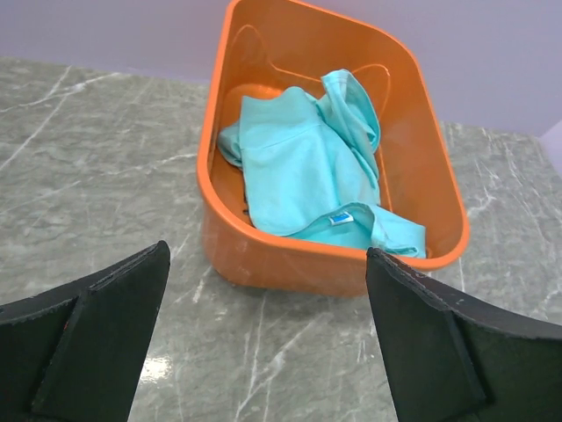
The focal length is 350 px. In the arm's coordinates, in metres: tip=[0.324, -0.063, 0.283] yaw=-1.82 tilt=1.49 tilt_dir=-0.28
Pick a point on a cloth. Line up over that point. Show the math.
Cloth: pixel (303, 149)
Going straight down, the gripper lands at: (199, 366)
Gap right in the image ≈ 0.089 m
Gap up in the image ≈ 0.257 m
Image right, in the arm's axes = (cos(yaw), sin(yaw)) = (cos(-1.82), sin(-1.82)) = (-0.247, -0.969)
Image up, in the arm's axes = (-sin(yaw), cos(yaw)) = (0.969, -0.247)
Move = gap right × image right + gap up × image up = 0.089 × (-0.247, -0.969) + 0.257 × (0.969, -0.247) = (0.227, -0.150) m
Goal = tip + move = (0.324, -0.063) + (0.227, -0.150) = (0.551, -0.213) m
Length of the move = √(0.227² + (-0.150)²) = 0.272 m
Lined up to begin with (within 0.02 m)? 0.272 ≥ 0.02, so no
